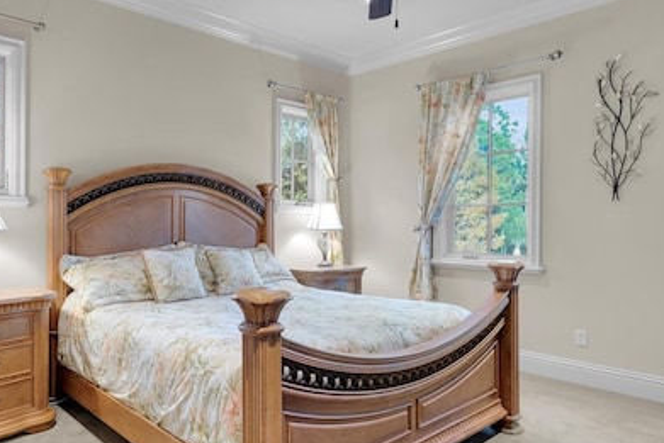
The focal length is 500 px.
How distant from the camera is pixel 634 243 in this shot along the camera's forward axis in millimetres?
3925

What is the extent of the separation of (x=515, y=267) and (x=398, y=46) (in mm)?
2854

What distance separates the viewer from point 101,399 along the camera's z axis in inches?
102

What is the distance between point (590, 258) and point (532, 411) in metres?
1.32

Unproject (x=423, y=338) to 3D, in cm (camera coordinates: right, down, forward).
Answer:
(43, 58, 256)

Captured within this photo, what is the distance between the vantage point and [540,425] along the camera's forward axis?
3.19m

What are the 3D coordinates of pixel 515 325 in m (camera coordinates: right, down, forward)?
(1.04, 0.61, 3.12)

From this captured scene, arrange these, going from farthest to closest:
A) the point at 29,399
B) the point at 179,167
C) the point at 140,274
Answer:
1. the point at 179,167
2. the point at 140,274
3. the point at 29,399

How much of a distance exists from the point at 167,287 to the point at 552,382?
299 centimetres

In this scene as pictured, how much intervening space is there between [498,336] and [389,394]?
1.12 metres

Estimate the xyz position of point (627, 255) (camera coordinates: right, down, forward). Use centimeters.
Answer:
(206, 24, 395)

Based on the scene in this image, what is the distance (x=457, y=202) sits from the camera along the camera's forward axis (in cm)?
485

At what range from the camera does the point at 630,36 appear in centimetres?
395

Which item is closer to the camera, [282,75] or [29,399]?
[29,399]

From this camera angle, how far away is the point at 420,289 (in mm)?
4760

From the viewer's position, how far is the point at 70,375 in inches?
115

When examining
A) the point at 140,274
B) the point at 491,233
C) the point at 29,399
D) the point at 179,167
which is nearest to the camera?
the point at 29,399

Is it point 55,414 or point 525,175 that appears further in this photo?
point 525,175

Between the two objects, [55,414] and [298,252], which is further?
[298,252]

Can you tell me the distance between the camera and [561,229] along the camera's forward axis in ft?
13.9

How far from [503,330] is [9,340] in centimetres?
281

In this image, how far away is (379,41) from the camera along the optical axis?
4.98 metres

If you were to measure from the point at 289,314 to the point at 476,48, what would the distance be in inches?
126
